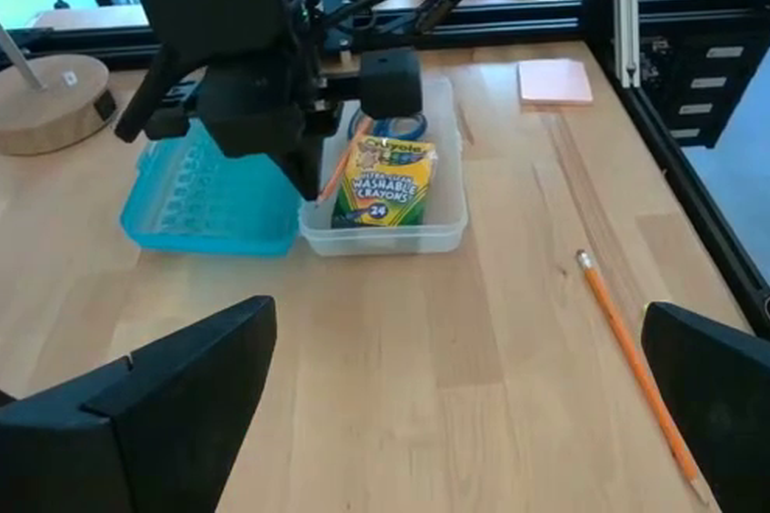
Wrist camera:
Width-wise, the yellow-green crayon box comes in at 0.072m.
The distance separating the yellow-green crayon box @ (391, 164) and the orange pencil @ (602, 294) is roughly 0.200m.
From the viewpoint of this photo, the orange pencil @ (602, 294) is 0.380m away.
